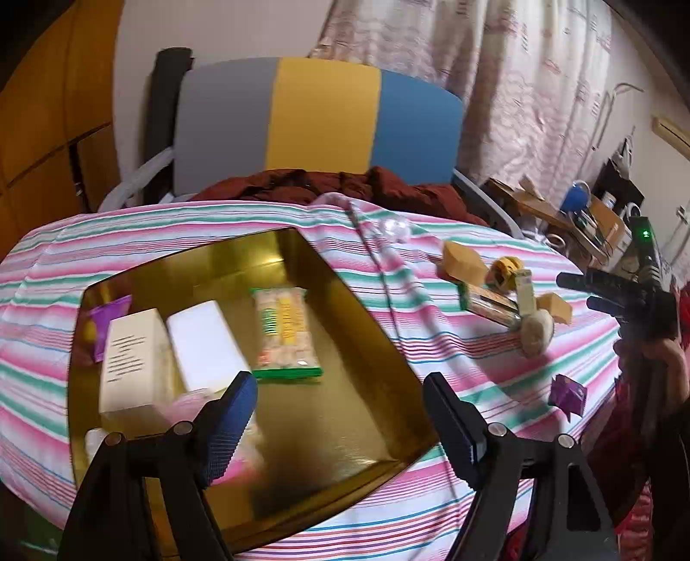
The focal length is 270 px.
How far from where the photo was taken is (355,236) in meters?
0.41

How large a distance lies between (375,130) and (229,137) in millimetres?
533

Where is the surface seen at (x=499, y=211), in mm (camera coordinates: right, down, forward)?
(546, -308, 747)

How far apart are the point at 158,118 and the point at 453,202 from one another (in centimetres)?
113.1

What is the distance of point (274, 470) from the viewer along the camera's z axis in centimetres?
17.3

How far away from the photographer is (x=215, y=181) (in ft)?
2.79

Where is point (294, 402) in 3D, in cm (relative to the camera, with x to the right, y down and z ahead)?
(-3.9, 8.8, 21.7)

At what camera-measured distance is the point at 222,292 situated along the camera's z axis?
0.29 metres

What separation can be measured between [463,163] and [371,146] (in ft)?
1.50

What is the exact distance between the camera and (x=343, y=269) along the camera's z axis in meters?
0.35

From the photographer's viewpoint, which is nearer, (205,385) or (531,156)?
(205,385)

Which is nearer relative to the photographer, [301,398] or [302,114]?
[301,398]

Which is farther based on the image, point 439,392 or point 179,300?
point 179,300

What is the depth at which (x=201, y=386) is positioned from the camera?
18.6 centimetres

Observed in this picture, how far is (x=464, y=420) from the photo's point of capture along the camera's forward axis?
0.08 m

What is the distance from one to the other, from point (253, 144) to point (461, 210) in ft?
2.40

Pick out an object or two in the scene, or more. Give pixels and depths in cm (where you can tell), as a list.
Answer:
- purple wrapper [569,392]
- yellow roll [507,270]: 37.2 cm
- gold tray [346,284]
- green-edged snack pack [285,332]: 23.7 cm
- striped cloth [473,389]: 24.8 cm
- clear tube [491,305]

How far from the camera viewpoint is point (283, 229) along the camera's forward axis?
0.994ft
